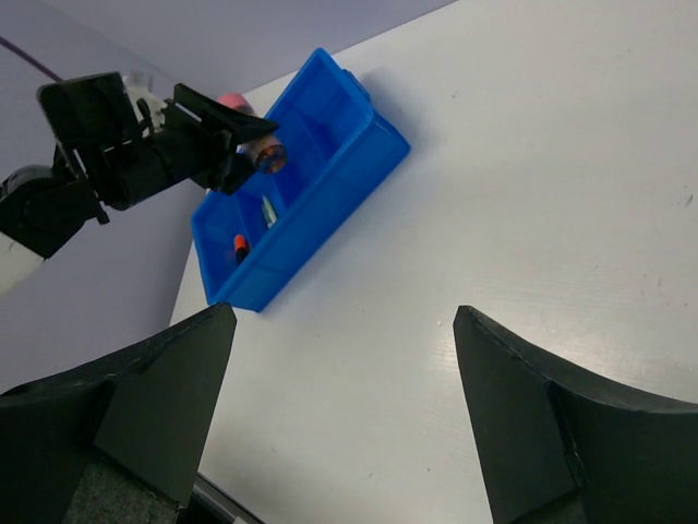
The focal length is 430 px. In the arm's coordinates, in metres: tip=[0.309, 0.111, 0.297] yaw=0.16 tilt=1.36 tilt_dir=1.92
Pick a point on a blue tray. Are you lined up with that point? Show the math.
Blue tray: at (313, 204)
Where the gripper would land if lowered vertically: (583, 389)
Error right in the picture ~ -0.250 m
Error up in the picture ~ 0.237 m
Picture right, in the arm's axes = (cos(yaw), sin(yaw)) = (cos(0.16), sin(0.16)) = (0.987, 0.159)
Picture up, in the arm's axes = (-sin(yaw), cos(yaw)) = (-0.159, 0.987)
Move = error right * picture right + error up * picture up = -0.250 * (0.987, 0.159) + 0.237 * (-0.159, 0.987) = (-0.284, 0.194) m
Target = tip + move = (0.309, 0.111) + (-0.284, 0.194) = (0.025, 0.305) m
Length of the move = sqrt((-0.284)**2 + 0.194**2) = 0.344 m
Lined up (within 0.02 m)? 0.344 >= 0.02, so no
